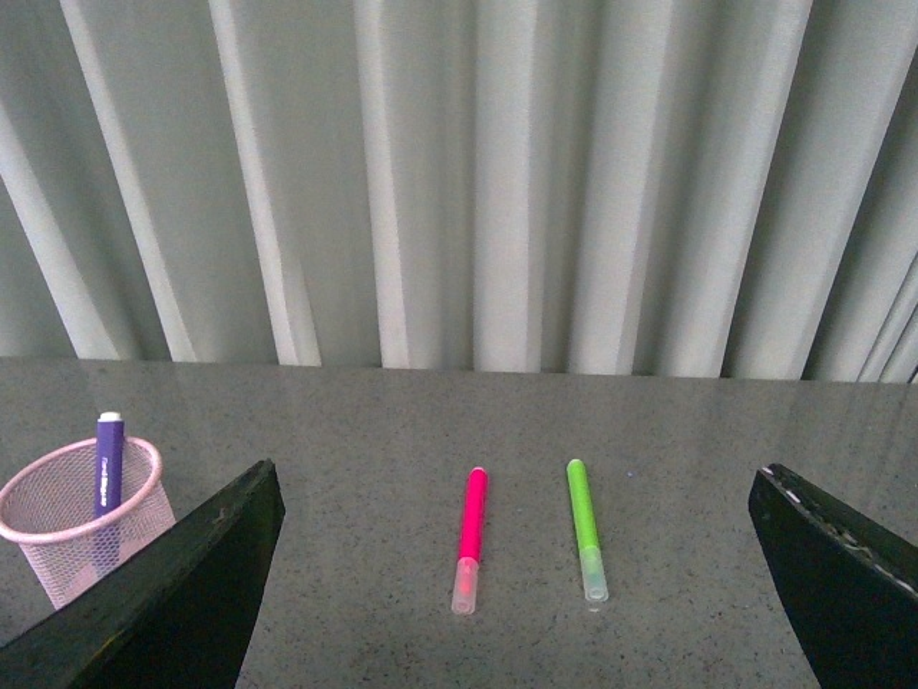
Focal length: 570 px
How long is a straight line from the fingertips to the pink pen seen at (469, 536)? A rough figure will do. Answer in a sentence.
The Euclidean distance from the gripper fingertips to the pink pen seen at (469, 536) is 13 inches.
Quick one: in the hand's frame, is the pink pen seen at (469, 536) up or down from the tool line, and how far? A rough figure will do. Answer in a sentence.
The gripper's vertical error to the pink pen seen at (469, 536), expressed in its own frame, is 10 inches down.
